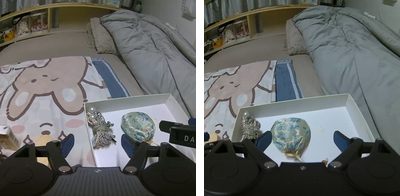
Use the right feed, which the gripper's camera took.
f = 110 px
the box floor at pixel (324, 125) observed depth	28.7 centimetres
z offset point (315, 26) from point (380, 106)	32.9 centimetres
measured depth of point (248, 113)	28.2 centimetres
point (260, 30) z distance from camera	107.5 centimetres
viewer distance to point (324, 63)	42.5 centimetres
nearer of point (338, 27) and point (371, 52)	Point (371, 52)
